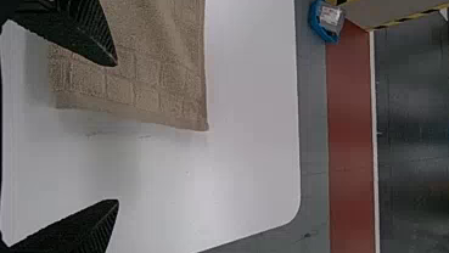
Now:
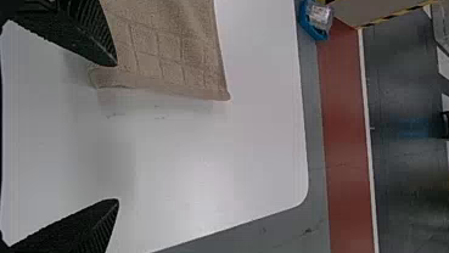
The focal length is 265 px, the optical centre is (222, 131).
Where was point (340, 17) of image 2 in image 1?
[351, 19]
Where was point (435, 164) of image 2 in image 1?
[443, 171]
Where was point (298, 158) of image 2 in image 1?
[291, 175]
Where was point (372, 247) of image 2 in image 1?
out of view
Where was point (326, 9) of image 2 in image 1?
[337, 10]
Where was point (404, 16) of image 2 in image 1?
[419, 19]
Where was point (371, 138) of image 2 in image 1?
[378, 143]
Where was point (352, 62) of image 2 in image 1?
[361, 65]
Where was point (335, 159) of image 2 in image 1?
[339, 164]
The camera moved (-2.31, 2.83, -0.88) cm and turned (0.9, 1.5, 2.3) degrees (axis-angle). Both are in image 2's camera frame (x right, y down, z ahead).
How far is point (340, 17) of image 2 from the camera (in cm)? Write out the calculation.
Same point in image 1: (351, 19)
Lens distortion: small
Corrected for the turn = (351, 19) rotated by (-0.9, -1.5, -2.3) degrees = (337, 20)
Parallax in x = 337 - 340 = -3 px, too small to triangulate
Depth ≈ 236.1 cm
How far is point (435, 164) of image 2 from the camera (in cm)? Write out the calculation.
Same point in image 1: (443, 171)
Lens distortion: small
Corrected for the turn = (443, 171) rotated by (-0.9, -1.5, -2.3) degrees = (433, 166)
Parallax in x = 433 - 435 = -2 px, too small to triangulate
Depth ≈ 423.1 cm
